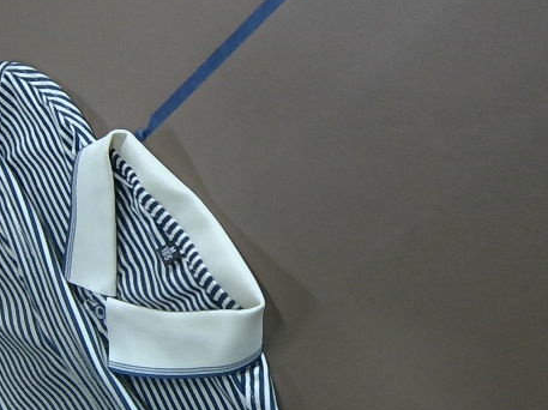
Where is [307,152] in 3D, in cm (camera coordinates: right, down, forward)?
(2.0, -3.1, 33.1)

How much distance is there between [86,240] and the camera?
401 mm

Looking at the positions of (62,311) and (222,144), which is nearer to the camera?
(222,144)

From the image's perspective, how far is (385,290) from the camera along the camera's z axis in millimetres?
311

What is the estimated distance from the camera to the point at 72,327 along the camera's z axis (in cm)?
40.2

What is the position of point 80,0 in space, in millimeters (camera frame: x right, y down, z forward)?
(-143, -152, 415)

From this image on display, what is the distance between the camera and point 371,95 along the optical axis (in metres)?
0.31

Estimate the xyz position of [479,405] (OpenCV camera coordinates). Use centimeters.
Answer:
(10.7, 10.5, 28.8)

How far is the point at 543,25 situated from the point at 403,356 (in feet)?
0.62

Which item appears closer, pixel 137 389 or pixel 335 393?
pixel 335 393

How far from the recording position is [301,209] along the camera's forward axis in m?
0.33

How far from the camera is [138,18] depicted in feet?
1.28

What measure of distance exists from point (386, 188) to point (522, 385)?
12.3cm

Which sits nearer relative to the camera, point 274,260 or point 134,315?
point 274,260

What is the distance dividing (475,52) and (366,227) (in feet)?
0.37

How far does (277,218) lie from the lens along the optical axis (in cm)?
34.1

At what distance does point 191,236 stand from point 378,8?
0.18 m

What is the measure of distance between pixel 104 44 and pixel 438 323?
0.30 meters

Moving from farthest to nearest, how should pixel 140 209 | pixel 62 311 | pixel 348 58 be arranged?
pixel 62 311 > pixel 140 209 > pixel 348 58

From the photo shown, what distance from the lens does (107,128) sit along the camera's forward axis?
1.320 feet

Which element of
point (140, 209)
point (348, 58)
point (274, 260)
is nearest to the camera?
point (348, 58)

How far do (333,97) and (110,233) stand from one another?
0.18m

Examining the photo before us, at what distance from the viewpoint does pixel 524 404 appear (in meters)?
0.28
